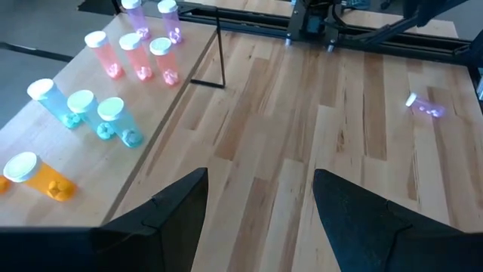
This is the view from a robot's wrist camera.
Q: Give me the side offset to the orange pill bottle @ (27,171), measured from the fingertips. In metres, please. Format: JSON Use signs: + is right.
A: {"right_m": -0.195}
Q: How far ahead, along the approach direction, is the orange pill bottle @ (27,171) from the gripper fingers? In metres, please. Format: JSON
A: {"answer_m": 0.088}
